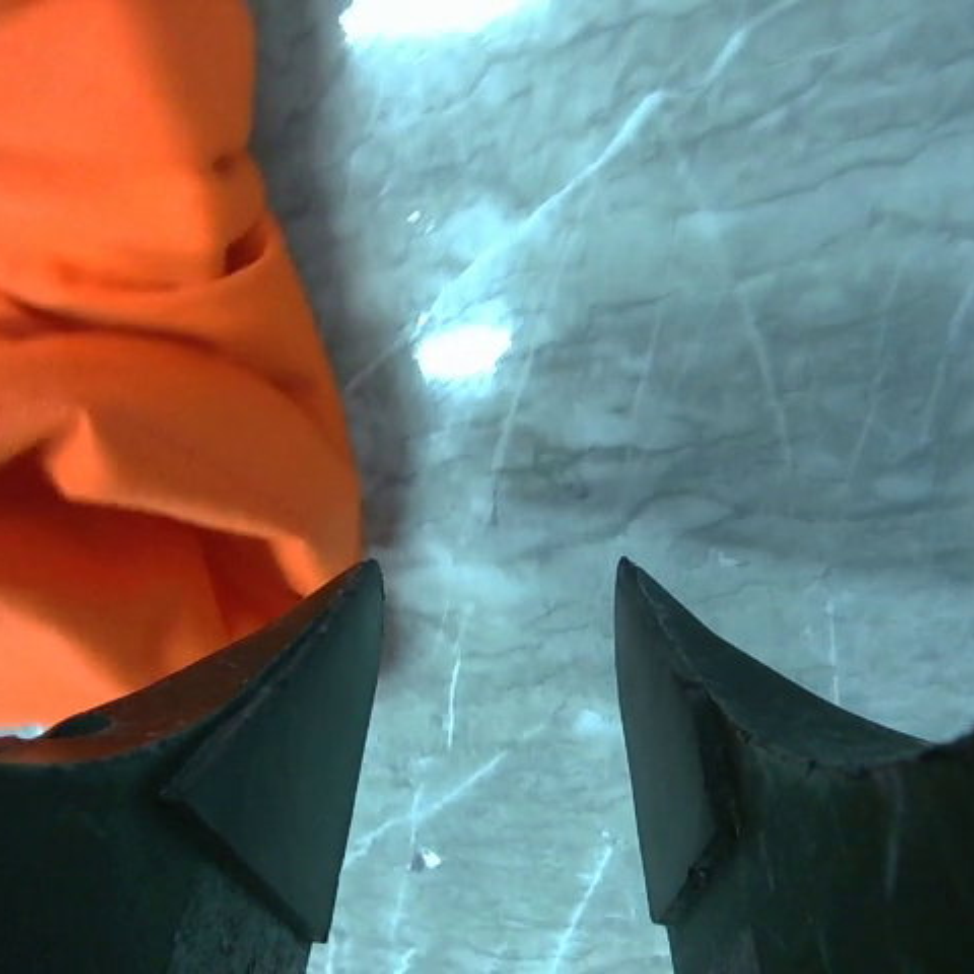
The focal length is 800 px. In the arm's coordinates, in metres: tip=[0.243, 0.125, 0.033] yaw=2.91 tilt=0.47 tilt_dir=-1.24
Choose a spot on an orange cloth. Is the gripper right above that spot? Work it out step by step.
Orange cloth: pixel (108, 481)
Going straight down, the gripper lands at: (529, 519)
Error right in the picture ~ -0.058 m
Error up in the picture ~ 0.026 m
Picture right, in the arm's axes = (cos(yaw), sin(yaw)) = (cos(2.91), sin(2.91)) = (-0.973, 0.230)
Picture up, in the arm's axes = (-sin(yaw), cos(yaw)) = (-0.230, -0.973)
Move = error right * picture right + error up * picture up = -0.058 * (-0.973, 0.230) + 0.026 * (-0.230, -0.973) = (0.050, -0.039) m
Goal = tip + move = (0.243, 0.125) + (0.050, -0.039) = (0.293, 0.086) m
Distance to move = sqrt(0.050**2 + (-0.039)**2) = 0.063 m
Lined up (within 0.02 m)? 0.063 >= 0.02, so no
